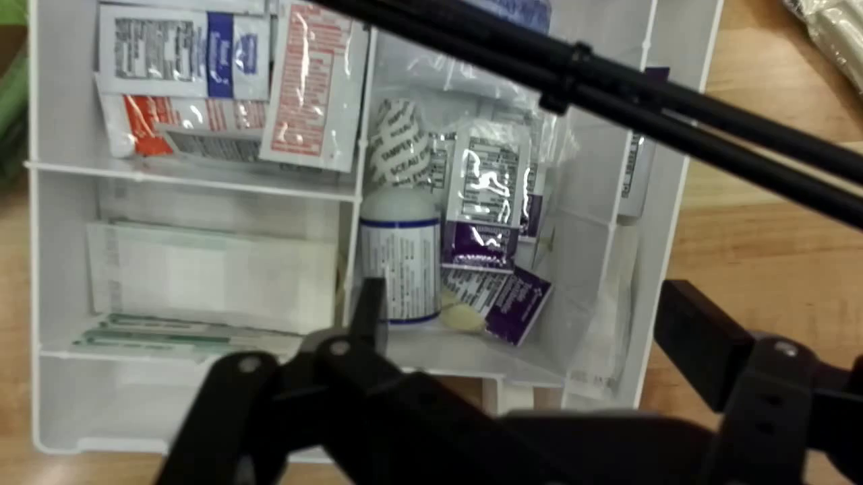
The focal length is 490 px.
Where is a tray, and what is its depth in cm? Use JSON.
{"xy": [64, 269], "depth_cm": 19.4}
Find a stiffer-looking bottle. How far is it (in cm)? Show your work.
Pixel: (399, 269)
Edge pixels: (398, 324), (401, 99)
Size in pixels = √((401 − 398)² + (324 − 99)²) = 225 px
Physical size ≈ 9.3 cm
Depth = focal length × physical size / size in pixels = 490 × 9.3 / 225 = 20.3 cm
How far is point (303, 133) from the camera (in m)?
0.190
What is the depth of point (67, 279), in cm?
19.7
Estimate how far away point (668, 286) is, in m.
0.152
